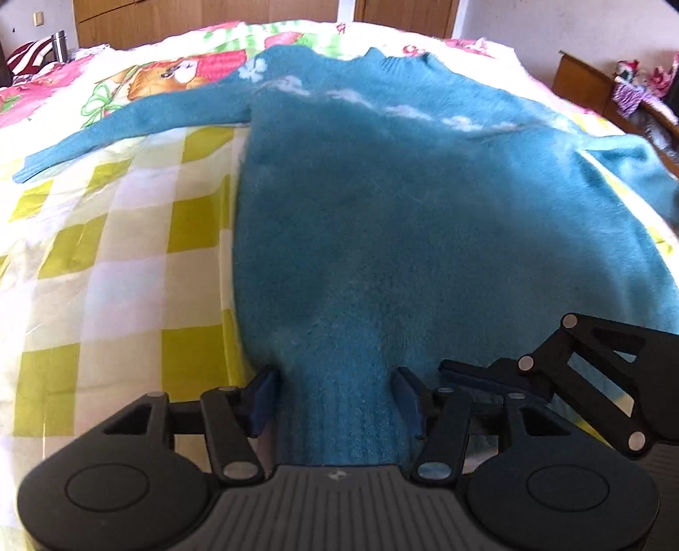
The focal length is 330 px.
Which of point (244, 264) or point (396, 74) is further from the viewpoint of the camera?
point (396, 74)

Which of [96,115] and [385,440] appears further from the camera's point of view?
[96,115]

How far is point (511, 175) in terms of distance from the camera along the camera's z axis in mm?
261

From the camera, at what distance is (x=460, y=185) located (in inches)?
9.08

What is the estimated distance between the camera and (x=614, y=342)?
3.95 inches

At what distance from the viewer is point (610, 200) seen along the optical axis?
276 mm

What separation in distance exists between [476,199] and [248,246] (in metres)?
0.164

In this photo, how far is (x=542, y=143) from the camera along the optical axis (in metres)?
0.303

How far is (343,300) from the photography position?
15.4 cm

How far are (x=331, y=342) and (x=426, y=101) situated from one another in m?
0.360

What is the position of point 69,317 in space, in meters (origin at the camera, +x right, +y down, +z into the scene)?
(-0.160, 0.022, 0.145)

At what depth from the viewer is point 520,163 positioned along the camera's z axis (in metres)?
0.274

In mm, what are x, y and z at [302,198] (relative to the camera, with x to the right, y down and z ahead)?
(-24, -51, 213)

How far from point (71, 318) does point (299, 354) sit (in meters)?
0.143

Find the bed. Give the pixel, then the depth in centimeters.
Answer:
[91, 264], 17.1 centimeters

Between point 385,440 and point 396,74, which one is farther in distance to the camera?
point 396,74

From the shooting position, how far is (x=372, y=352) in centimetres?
13.9

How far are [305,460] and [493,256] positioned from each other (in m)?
0.165
